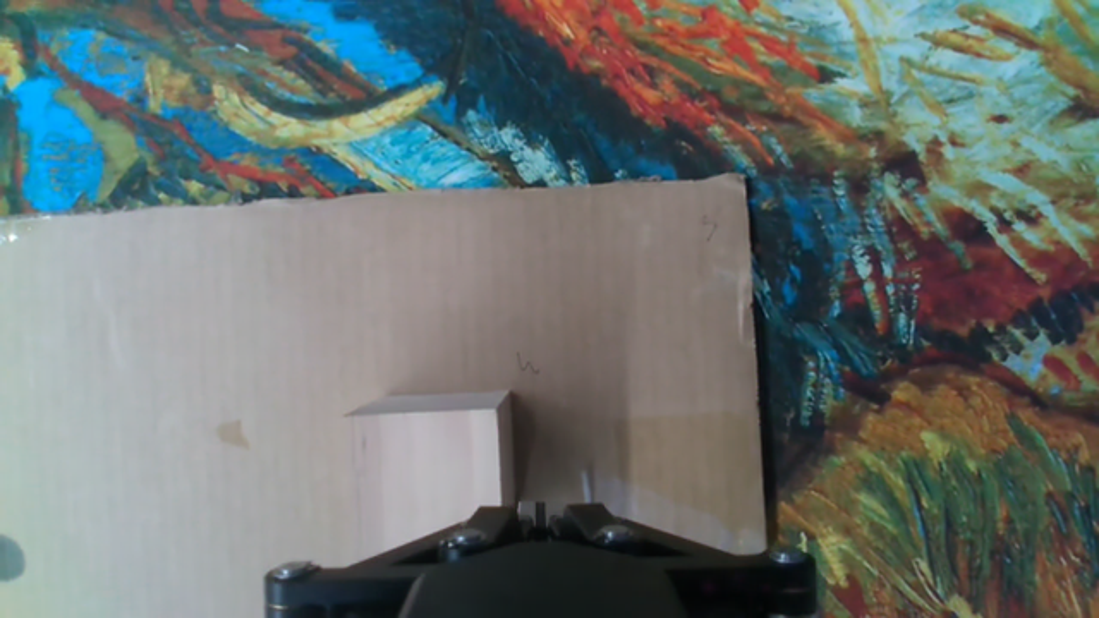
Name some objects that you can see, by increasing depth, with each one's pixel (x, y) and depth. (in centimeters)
- wooden block: [425, 466]; 28.8 cm
- brown cardboard sheet: [179, 387]; 34.7 cm

